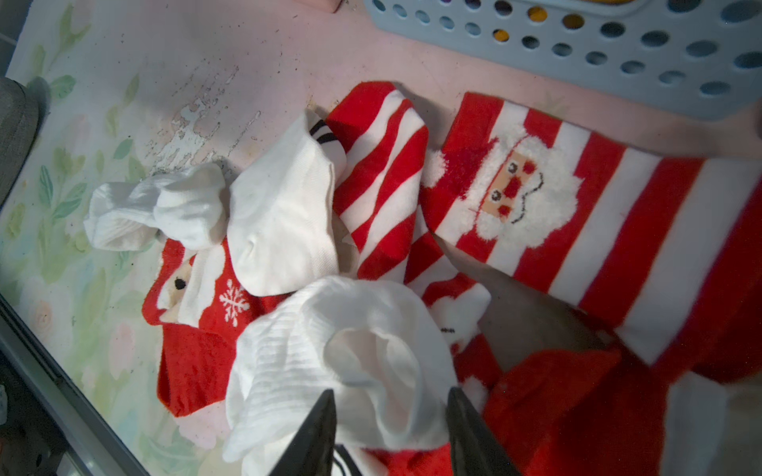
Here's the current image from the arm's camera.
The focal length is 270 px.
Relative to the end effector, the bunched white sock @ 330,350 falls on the left.
